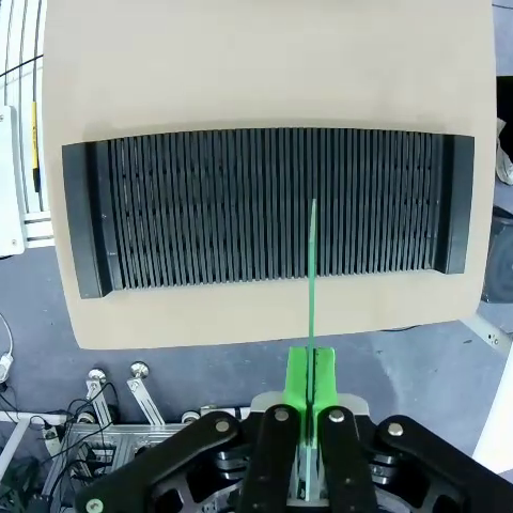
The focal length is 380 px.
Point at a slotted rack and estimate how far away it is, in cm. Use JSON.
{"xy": [198, 208], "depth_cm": 41.8}
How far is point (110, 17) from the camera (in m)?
0.344
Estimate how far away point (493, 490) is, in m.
0.075
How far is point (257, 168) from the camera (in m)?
0.417
